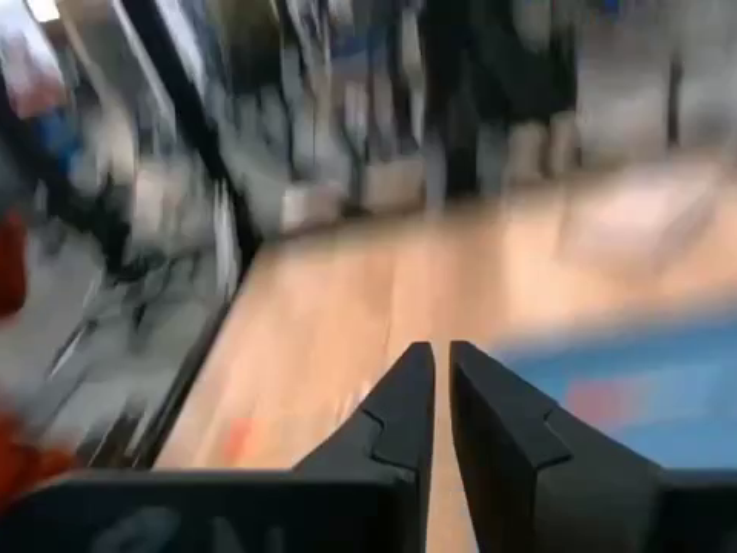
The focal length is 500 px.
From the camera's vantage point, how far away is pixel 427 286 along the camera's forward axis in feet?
2.007

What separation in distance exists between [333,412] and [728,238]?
1.491ft

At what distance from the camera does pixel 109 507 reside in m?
0.035

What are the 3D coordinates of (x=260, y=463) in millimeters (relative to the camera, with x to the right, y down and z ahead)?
(-97, 168, 459)

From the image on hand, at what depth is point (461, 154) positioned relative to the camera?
768 millimetres

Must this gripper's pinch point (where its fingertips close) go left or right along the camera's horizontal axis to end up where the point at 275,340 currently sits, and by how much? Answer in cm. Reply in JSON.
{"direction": "left", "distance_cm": 12.8}

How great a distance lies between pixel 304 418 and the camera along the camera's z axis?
0.489 m

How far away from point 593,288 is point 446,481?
53.6 centimetres

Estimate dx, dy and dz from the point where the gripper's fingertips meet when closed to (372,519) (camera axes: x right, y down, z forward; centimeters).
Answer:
(-1.8, -0.1, -7.4)

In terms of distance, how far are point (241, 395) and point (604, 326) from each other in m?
0.378

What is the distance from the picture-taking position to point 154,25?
652 millimetres

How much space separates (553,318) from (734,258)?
0.196m

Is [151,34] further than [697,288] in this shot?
Yes

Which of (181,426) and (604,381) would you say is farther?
(181,426)

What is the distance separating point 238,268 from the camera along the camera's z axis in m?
0.777

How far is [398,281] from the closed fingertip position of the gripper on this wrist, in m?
0.529

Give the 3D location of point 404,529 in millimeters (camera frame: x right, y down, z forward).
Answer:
(3, 18, 36)

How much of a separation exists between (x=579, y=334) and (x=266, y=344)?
0.355m

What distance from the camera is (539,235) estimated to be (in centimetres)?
62.8

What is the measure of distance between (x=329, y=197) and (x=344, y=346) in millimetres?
346

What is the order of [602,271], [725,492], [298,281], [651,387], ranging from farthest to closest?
1. [298,281]
2. [602,271]
3. [651,387]
4. [725,492]

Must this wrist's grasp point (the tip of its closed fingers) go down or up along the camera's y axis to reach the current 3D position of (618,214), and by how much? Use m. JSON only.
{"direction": "up", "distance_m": 0.094}

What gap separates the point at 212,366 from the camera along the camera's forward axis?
608 mm

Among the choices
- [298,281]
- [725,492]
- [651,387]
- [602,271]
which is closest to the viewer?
[725,492]

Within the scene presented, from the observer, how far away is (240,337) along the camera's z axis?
641 millimetres

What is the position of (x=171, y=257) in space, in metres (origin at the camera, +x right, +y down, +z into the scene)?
(-0.327, -0.032, 0.854)
